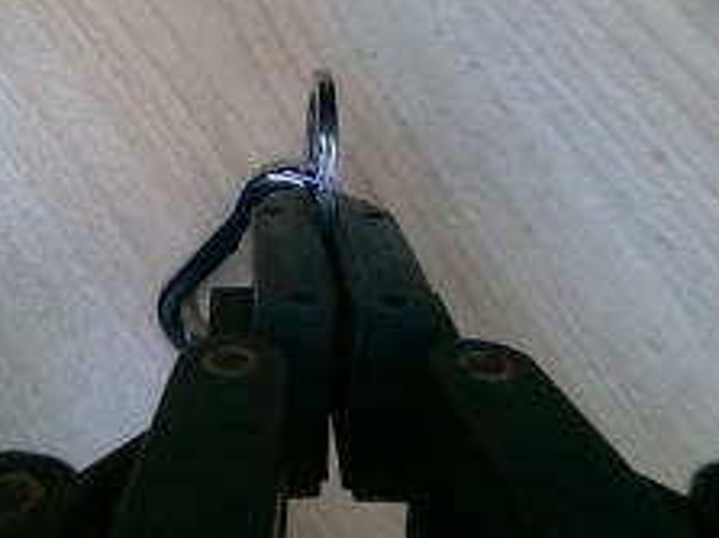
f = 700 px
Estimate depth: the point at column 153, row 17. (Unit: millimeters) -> about 131 millimeters
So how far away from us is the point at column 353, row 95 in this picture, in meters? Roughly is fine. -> about 0.14 meters
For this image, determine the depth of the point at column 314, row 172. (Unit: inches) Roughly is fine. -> about 5 inches
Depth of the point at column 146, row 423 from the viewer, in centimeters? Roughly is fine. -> about 14 centimeters
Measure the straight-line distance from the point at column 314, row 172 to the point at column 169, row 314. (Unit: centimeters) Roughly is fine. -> about 4 centimeters
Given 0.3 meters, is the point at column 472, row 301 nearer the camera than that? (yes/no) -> yes
